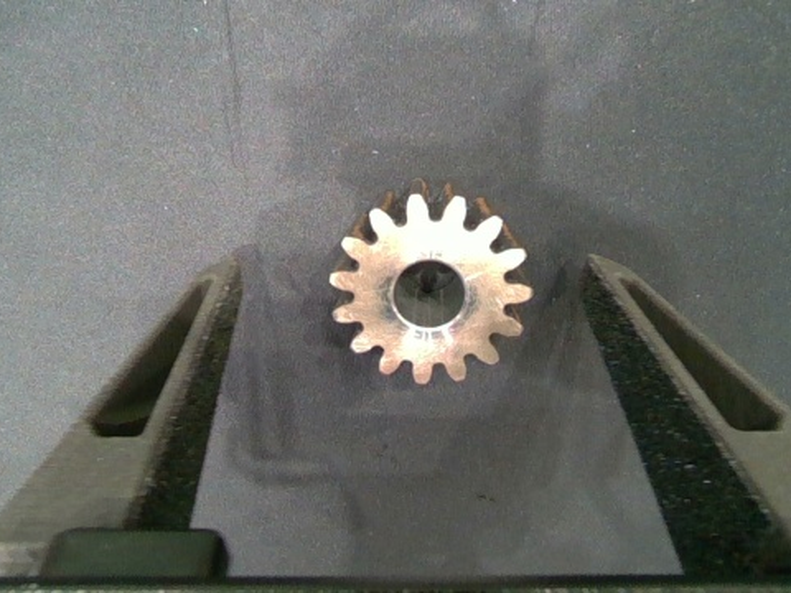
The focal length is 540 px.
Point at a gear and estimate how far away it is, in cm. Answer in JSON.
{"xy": [440, 241], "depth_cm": 11.0}
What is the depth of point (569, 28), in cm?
11.3
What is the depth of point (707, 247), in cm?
12.5
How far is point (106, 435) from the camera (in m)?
0.08
